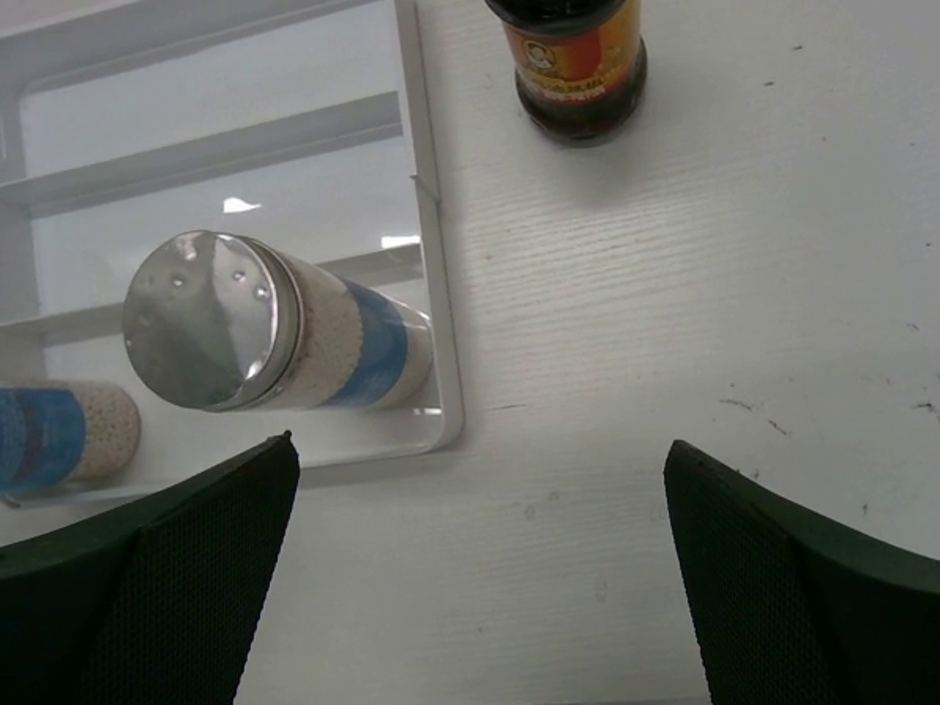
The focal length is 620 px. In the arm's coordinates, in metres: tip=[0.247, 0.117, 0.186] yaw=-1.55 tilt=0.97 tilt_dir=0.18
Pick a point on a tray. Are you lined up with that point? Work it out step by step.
Tray: at (160, 117)
Going straight down, the gripper lands at: (568, 439)
Offset right in the picture: about -0.245 m
Offset up in the picture: about 0.190 m
Picture right, in the arm's axes = (cos(yaw), sin(yaw)) = (cos(-1.55), sin(-1.55)) = (0.021, -1.000)
Picture up, in the arm's axes = (-sin(yaw), cos(yaw)) = (1.000, 0.021)
Move = offset right * picture right + offset up * picture up = -0.245 * (0.021, -1.000) + 0.190 * (1.000, 0.021) = (0.185, 0.249) m
Target = tip + move = (0.247, 0.117) + (0.185, 0.249) = (0.432, 0.366) m
Length of the move = sqrt(0.185^2 + 0.249^2) = 0.310 m
Lined up (within 0.02 m)? 0.310 >= 0.02, so no
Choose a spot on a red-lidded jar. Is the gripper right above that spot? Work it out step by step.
Red-lidded jar: at (579, 54)
Going straight down, the gripper lands at: (568, 439)
Offset right in the picture: about 0.014 m
Offset up in the picture: about 0.155 m
Picture right, in the arm's axes = (cos(yaw), sin(yaw)) = (cos(-1.55), sin(-1.55)) = (0.021, -1.000)
Picture up, in the arm's axes = (-sin(yaw), cos(yaw)) = (1.000, 0.021)
Move = offset right * picture right + offset up * picture up = 0.014 * (0.021, -1.000) + 0.155 * (1.000, 0.021) = (0.155, -0.011) m
Target = tip + move = (0.247, 0.117) + (0.155, -0.011) = (0.402, 0.106) m
Length of the move = sqrt(0.155^2 + (-0.011)^2) = 0.155 m
Lined up (within 0.02 m)? 0.155 >= 0.02, so no
